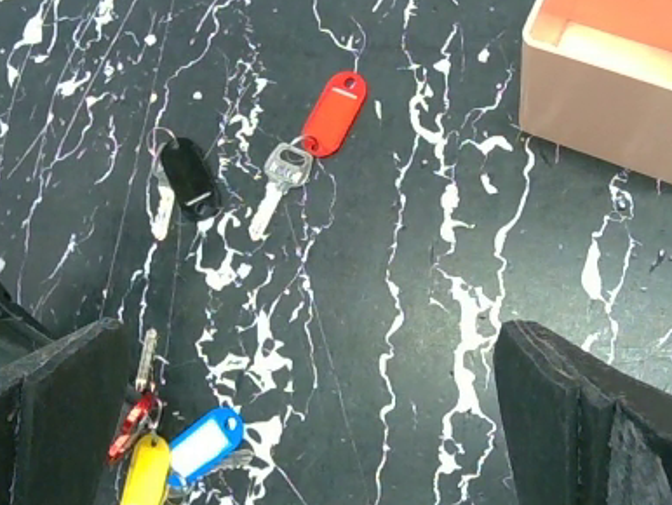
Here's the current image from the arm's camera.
**If the black-headed key near [187, 178] were pushed toward the left edge of the photo, would it get horizontally farther from the red-headed key near [336, 112]?**
yes

**Would pulling the yellow-headed key near [143, 481] toward the red-headed key near [336, 112] mean dragging it to the right in the image?**
yes

